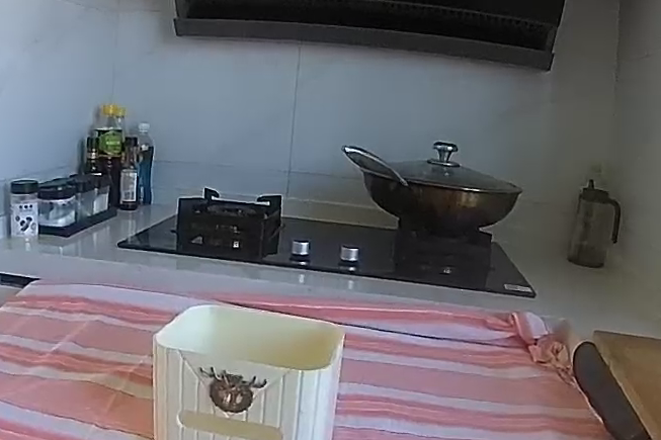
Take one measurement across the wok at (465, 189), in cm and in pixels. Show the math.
True size: about 29.9 cm
Edge pixels: (366, 189), (520, 189)
Size in pixels = 520 - 366 = 154 px
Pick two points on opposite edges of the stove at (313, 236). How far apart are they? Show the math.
True size: about 70.0 cm
Edge pixels: (170, 218), (511, 261)
Size in pixels = sqrt((511 - 170)^2 + (261 - 218)^2) = 344 px
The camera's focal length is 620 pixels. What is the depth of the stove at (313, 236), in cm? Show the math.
Depth = focal length * true size / size in pixels = 620 * 70.0 / 344 = 126.2 cm
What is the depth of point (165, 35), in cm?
145.8
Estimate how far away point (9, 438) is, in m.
0.57
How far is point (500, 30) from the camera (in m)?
1.23
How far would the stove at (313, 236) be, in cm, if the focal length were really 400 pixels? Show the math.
Depth = focal length * true size / size in pixels = 400 * 70.0 / 344 = 81.4 cm
